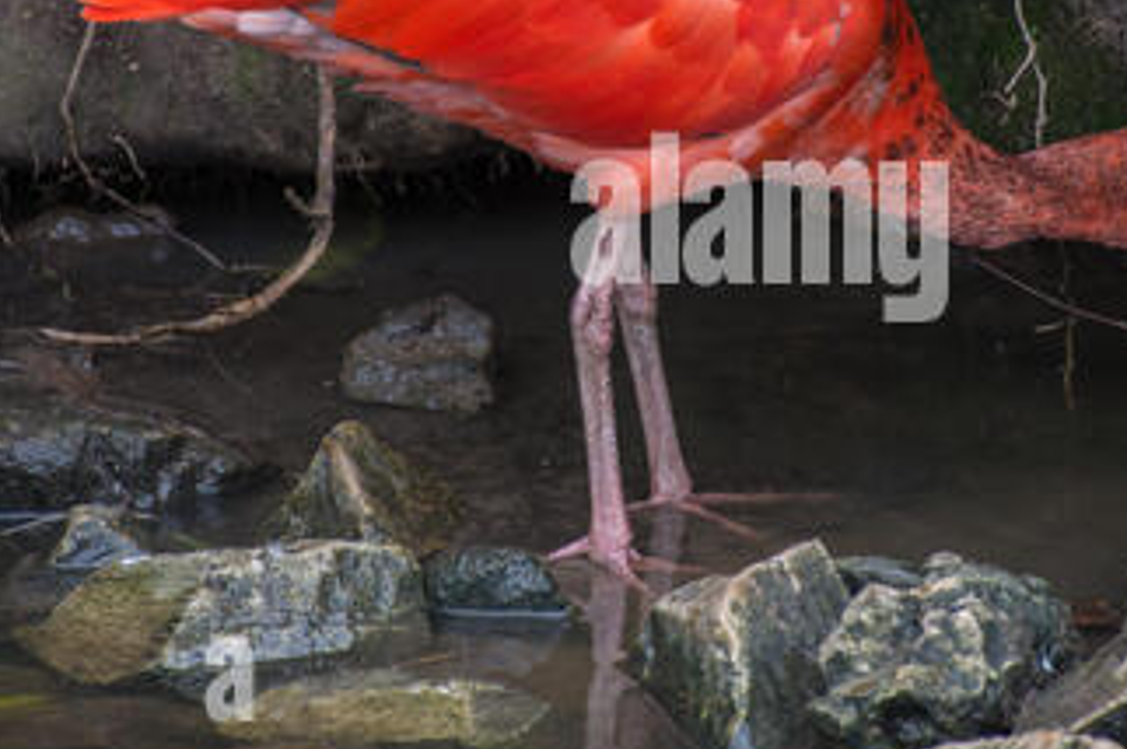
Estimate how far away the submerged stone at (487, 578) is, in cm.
377.7
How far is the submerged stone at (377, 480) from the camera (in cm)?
401.2
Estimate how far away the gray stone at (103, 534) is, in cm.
394.1
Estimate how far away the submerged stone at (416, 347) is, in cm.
478.1
